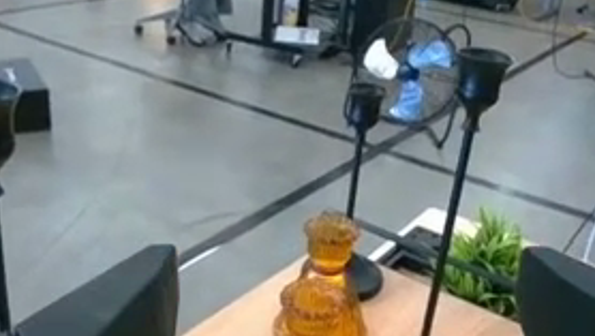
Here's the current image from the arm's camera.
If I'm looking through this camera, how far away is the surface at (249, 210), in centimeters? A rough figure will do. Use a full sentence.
From the viewpoint of this photo, the surface at (249, 210) is 266 cm away.
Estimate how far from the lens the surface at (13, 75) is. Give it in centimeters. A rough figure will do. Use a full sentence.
The surface at (13, 75) appears at a camera distance of 327 cm.
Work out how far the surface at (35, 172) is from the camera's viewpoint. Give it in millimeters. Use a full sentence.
The z-distance from the camera to the surface at (35, 172) is 2815 mm.
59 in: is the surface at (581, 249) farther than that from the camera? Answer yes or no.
Yes
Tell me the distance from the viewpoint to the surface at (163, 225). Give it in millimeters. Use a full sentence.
In this image, the depth of the surface at (163, 225) is roughly 2521 mm.
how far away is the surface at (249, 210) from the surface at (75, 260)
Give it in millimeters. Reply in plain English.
Straight-line distance, the surface at (75, 260) to the surface at (249, 210): 679 mm.
